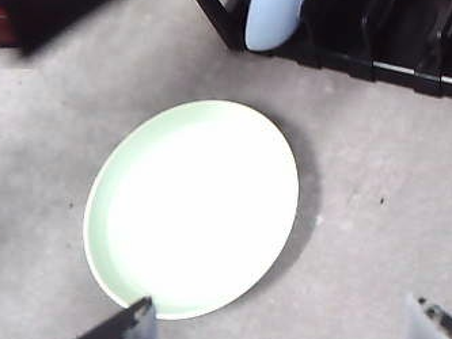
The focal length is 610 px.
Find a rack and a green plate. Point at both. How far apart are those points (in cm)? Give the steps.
Rack: at (416, 30), depth ≈ 53.3 cm
Green plate: at (193, 202), depth ≈ 54.8 cm
Gap across the image ≈ 24.7 cm
Depth gap = 54.8 − 53.3 = 1.5 cm
Distance = √(gap across the image² + depth gap²) = √(24.7² + 1.5²) = 24.7 cm
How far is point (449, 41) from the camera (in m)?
0.514
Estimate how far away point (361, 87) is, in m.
0.539
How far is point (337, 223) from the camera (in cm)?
49.8
